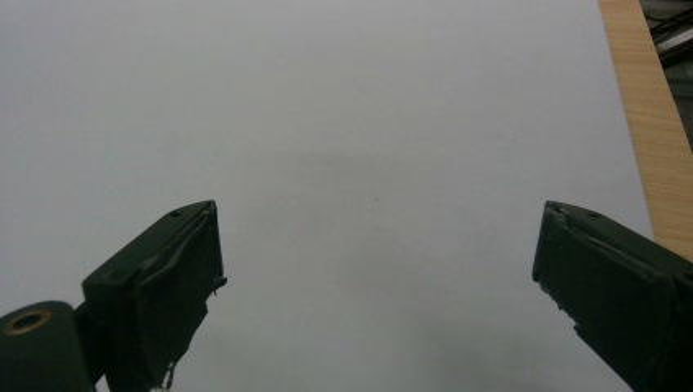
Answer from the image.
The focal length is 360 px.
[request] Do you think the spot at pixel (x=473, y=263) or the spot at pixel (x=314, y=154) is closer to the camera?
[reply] the spot at pixel (x=473, y=263)
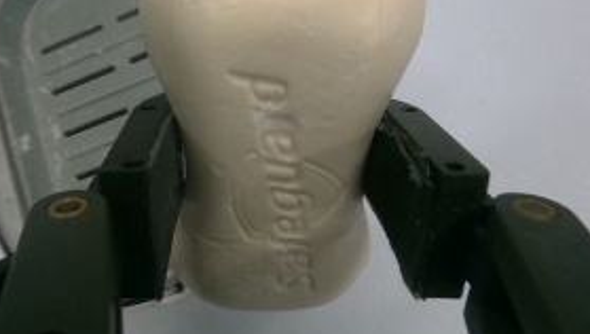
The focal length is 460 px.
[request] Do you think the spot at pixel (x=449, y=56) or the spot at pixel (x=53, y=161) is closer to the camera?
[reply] the spot at pixel (x=53, y=161)
